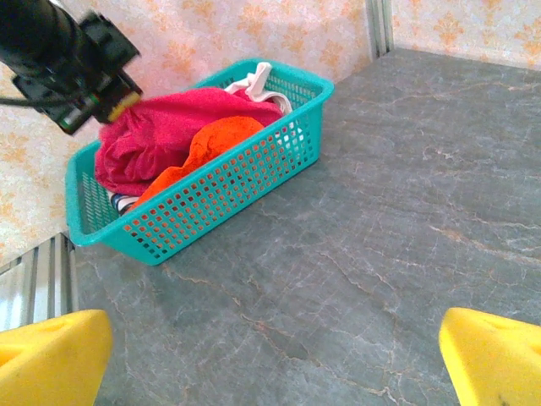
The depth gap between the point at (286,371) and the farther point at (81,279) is 17.8 centimetres.
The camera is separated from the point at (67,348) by 7.6 centimetres.
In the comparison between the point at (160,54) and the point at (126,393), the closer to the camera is the point at (126,393).
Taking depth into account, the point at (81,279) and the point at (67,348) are 45.1 centimetres apart.
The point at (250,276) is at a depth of 37.0 centimetres.
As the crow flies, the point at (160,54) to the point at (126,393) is 46.4 centimetres.
